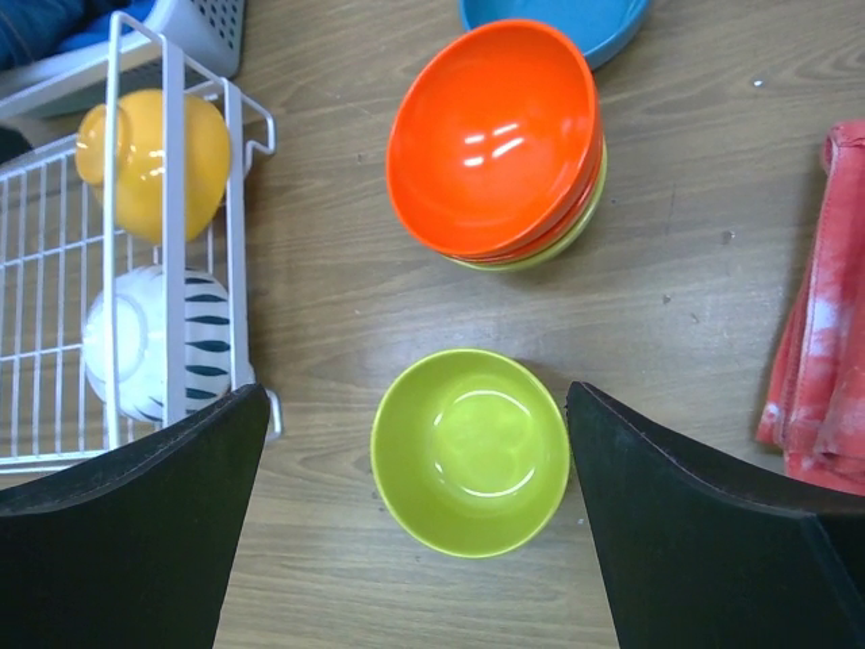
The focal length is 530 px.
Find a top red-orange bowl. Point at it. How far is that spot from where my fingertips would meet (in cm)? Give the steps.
Where the fingertips would meet: pixel (414, 397), depth ≈ 14.9 cm
Top red-orange bowl: pixel (493, 134), depth ≈ 27.1 cm
Forward = object depth − fingertip depth = 27.1 − 14.9 = 12.2 cm
Right of the fingertips ≈ 3.6 cm
Down from the fingertips ≈ -11.8 cm
Distance = √(forward² + right² + down²) = √(12.2² + 3.6² + (-11.8)²) = 17.4 cm
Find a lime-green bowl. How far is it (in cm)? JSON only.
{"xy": [469, 452], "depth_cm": 33.2}
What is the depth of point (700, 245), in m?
0.303
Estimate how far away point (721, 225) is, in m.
0.300
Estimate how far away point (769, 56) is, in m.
0.299
